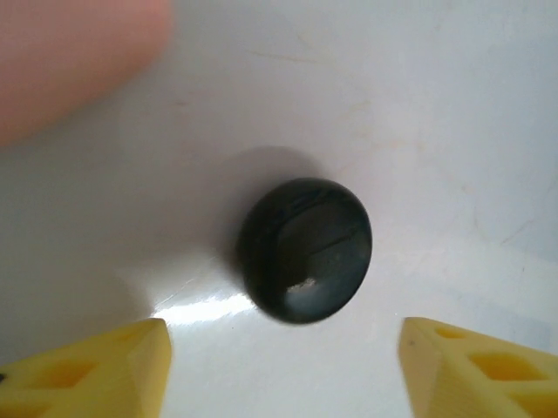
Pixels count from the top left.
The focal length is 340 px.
**Tell me the distance from the camera to the small glossy black rounded earbud located at (305, 250). Use millimetres. Format: JSON**
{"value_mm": 102}

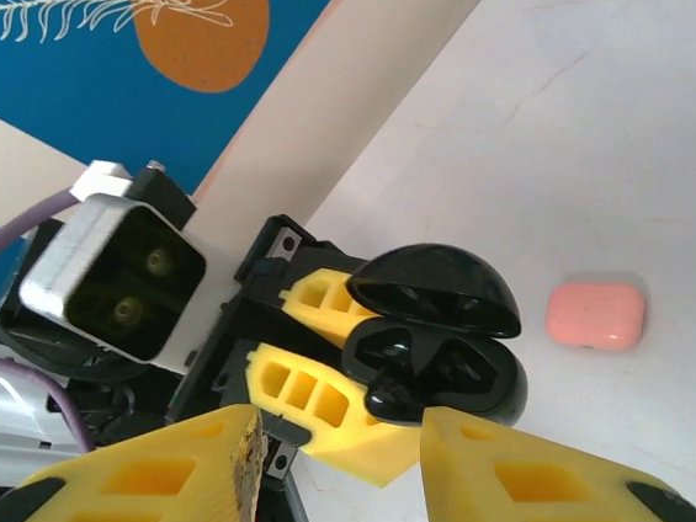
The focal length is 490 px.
**Tell me the distance from the camera to the small pale pink rounded box located at (596, 314). Use millimetres. Format: JSON**
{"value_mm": 316}

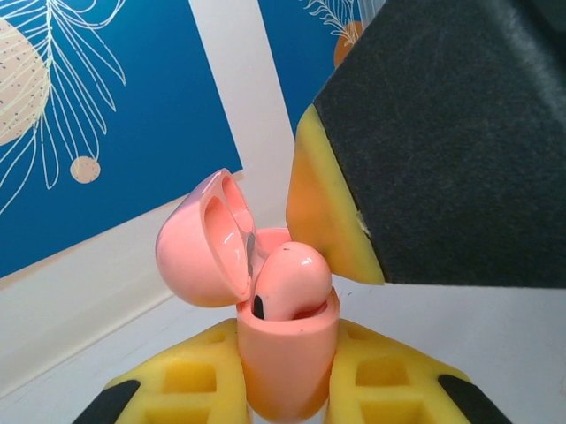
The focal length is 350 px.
**Tell me the distance from the camera to the spot at (120, 105). Use millimetres. Format: JSON**
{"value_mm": 474}

